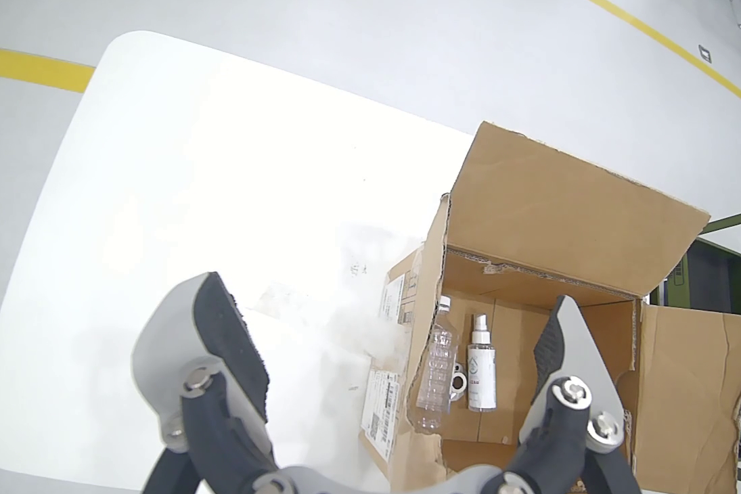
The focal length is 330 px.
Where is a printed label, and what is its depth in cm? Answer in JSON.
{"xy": [382, 387], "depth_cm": 36.9}
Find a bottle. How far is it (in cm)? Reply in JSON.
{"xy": [482, 352], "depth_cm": 46.5}
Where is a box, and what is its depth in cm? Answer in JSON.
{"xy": [530, 226], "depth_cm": 33.1}
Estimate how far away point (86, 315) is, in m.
0.364
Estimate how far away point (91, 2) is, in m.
0.955
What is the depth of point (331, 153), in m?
0.486
